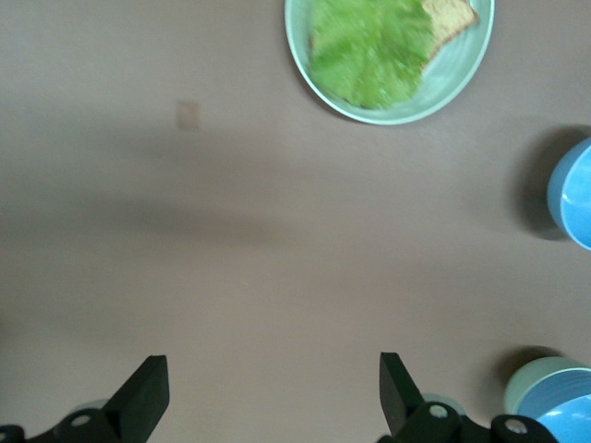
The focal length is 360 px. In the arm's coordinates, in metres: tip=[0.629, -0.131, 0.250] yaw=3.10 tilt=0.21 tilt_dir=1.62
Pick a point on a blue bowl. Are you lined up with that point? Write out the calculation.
Blue bowl: at (569, 186)
Going straight down, the gripper lands at: (284, 213)
Offset right in the image ≈ 0.315 m
Offset up in the image ≈ 0.026 m
Image right, in the arm's axes = (cos(yaw), sin(yaw)) = (cos(3.10), sin(3.10)) = (-0.999, 0.042)
Image up, in the arm's axes = (-sin(yaw), cos(yaw)) = (-0.042, -0.999)
Move = offset right × image right + offset up × image up = 0.315 × (-0.999, 0.042) + 0.026 × (-0.042, -0.999) = (-0.316, -0.013) m
Goal = tip + move = (0.629, -0.131) + (-0.316, -0.013) = (0.313, -0.144) m
Distance to move = √((-0.316)² + (-0.013)²) = 0.316 m
Lined up (within 0.02 m)? 0.316 ≥ 0.02, so no
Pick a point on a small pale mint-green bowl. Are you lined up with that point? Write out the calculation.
Small pale mint-green bowl: at (448, 74)
Going straight down, the gripper lands at: (284, 213)
Offset right in the image ≈ 0.172 m
Offset up in the image ≈ 0.144 m
Image right, in the arm's axes = (cos(yaw), sin(yaw)) = (cos(3.10), sin(3.10)) = (-0.999, 0.042)
Image up, in the arm's axes = (-sin(yaw), cos(yaw)) = (-0.042, -0.999)
Move = offset right × image right + offset up × image up = 0.172 × (-0.999, 0.042) + 0.144 × (-0.042, -0.999) = (-0.178, -0.137) m
Goal = tip + move = (0.629, -0.131) + (-0.178, -0.137) = (0.451, -0.268) m
Distance to move = √((-0.178)² + (-0.137)²) = 0.225 m
Lined up (within 0.02 m)? 0.225 ≥ 0.02, so no
